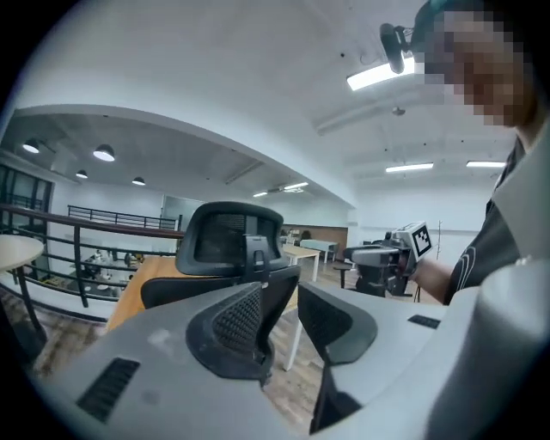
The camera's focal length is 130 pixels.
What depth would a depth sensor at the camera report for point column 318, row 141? 2.82 meters
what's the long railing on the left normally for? stopping people falling over the edge
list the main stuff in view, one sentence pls There's a black office chair, some tables, a railing, ceiling lights, a person with a blurred face and a handheld device with a square black-and-white marker, plus the gripper jaws.
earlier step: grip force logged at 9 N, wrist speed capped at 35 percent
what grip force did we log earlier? The grip force logged earlier was 9 N.
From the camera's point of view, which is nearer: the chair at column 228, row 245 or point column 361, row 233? the chair at column 228, row 245
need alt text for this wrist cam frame Fisheye view past a gripper's jaws into a bright upper-floor office, with a person standing at the right.
